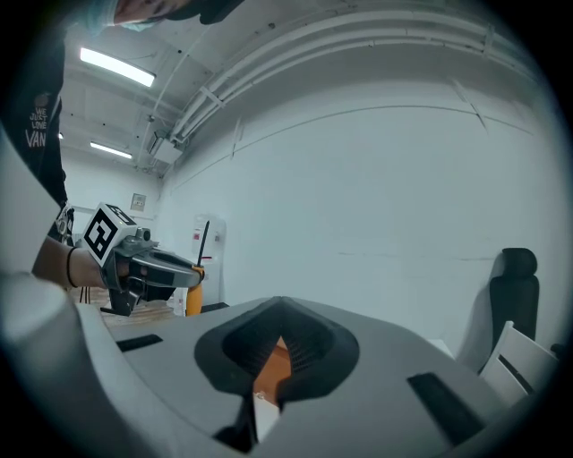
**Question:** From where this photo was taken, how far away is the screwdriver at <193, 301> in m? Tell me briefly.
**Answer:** The screwdriver at <193, 301> has a depth from the camera of 0.17 metres.

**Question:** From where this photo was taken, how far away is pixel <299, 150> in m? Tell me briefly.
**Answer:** Pixel <299, 150> has a depth from the camera of 0.96 metres.

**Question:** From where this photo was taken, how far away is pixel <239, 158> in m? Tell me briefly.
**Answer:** Pixel <239, 158> has a depth from the camera of 1.33 metres.

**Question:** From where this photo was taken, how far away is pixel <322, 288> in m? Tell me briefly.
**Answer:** Pixel <322, 288> has a depth from the camera of 0.77 metres.

